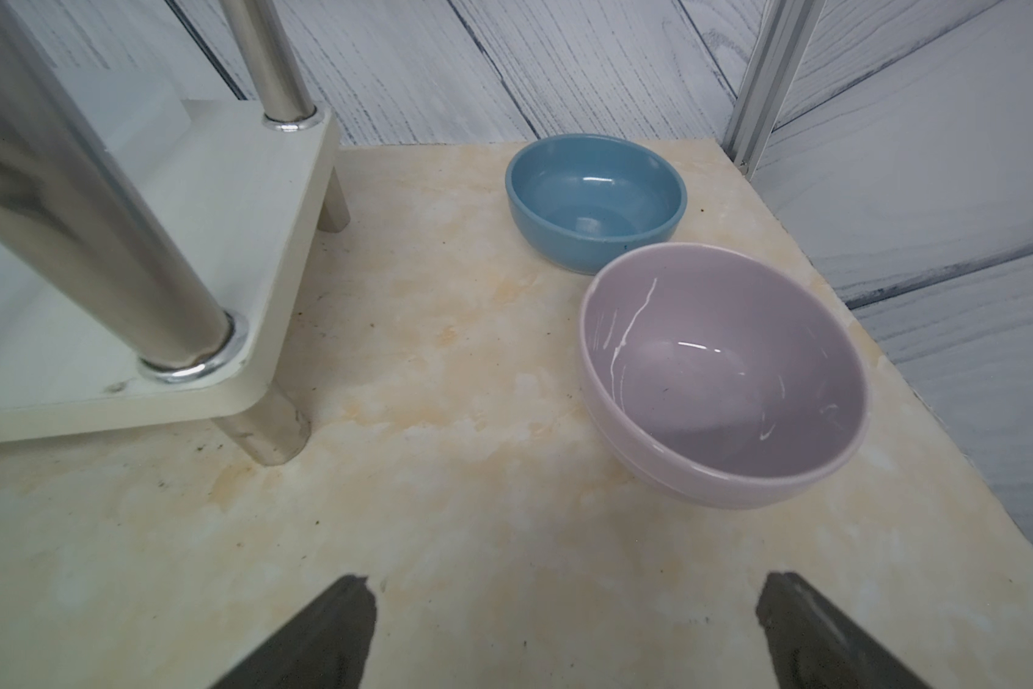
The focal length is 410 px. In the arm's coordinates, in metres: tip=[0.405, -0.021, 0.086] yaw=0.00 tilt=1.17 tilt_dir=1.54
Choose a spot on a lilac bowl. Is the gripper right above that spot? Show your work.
Lilac bowl: at (705, 488)
Where the gripper would land: (554, 629)
Error right in the picture ≈ 0.043 m
Error up in the picture ≈ 0.029 m
Picture right, in the arm's axes = (cos(yaw), sin(yaw)) = (cos(0.00), sin(0.00)) = (1.000, 0.000)
Picture up, in the arm's axes = (-sin(yaw), cos(yaw)) = (0.000, 1.000)
Move = error right × picture right + error up × picture up = 0.043 × (1.000, 0.000) + 0.029 × (0.000, 1.000) = (0.043, 0.029) m
Target = tip + move = (0.405, -0.021) + (0.043, 0.029) = (0.448, 0.008) m
Distance to move = √(0.043² + 0.029²) = 0.052 m
Lined up (within 0.02 m)? 0.052 ≥ 0.02, so no
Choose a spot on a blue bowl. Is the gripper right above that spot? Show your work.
Blue bowl: at (562, 241)
Where the gripper would land: (554, 629)
Error right in the picture ≈ -0.003 m
Error up in the picture ≈ 0.163 m
Picture right, in the arm's axes = (cos(yaw), sin(yaw)) = (cos(0.00), sin(0.00)) = (1.000, 0.000)
Picture up, in the arm's axes = (-sin(yaw), cos(yaw)) = (0.000, 1.000)
Move = error right × picture right + error up × picture up = -0.003 × (1.000, 0.000) + 0.163 × (0.000, 1.000) = (-0.003, 0.163) m
Target = tip + move = (0.405, -0.021) + (-0.003, 0.163) = (0.402, 0.142) m
Distance to move = √((-0.003)² + 0.163²) = 0.163 m
Lined up (within 0.02 m)? 0.163 ≥ 0.02, so no
